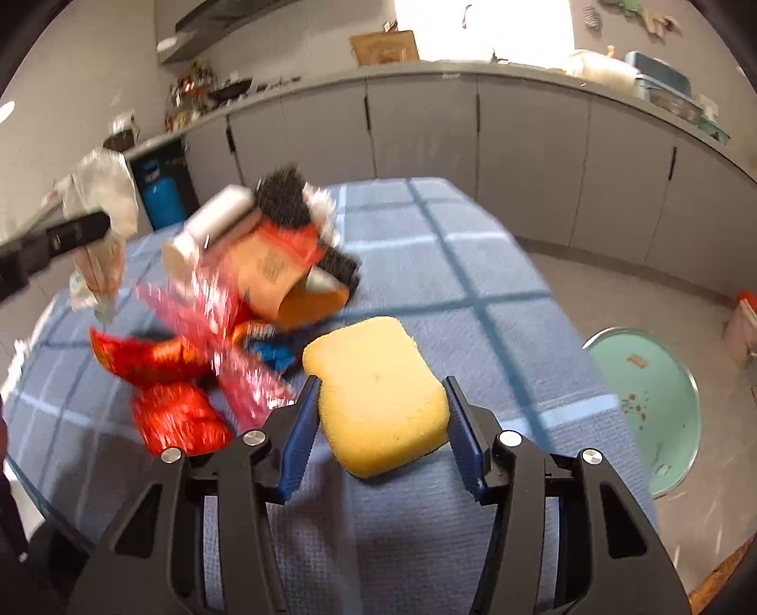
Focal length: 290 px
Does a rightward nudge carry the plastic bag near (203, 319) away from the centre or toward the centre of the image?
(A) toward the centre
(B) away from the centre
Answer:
A
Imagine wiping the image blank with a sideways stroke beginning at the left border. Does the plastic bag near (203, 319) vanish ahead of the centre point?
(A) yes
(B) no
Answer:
A
